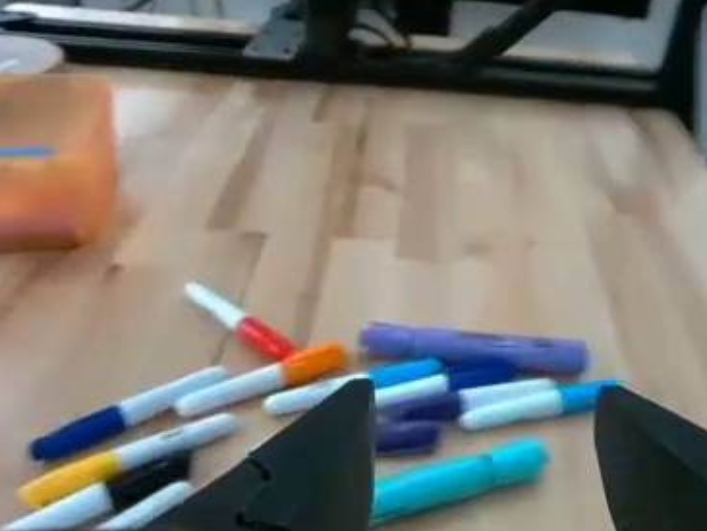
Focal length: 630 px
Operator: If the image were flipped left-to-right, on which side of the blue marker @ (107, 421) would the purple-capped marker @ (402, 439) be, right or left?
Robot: left
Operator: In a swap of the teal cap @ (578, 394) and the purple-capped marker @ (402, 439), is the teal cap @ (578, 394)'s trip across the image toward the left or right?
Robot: left
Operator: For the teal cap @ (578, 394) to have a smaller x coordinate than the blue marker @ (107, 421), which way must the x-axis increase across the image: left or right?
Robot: left
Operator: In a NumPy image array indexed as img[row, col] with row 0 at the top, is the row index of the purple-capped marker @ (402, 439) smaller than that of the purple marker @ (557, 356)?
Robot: no
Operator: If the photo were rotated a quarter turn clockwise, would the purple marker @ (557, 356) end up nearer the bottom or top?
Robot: bottom
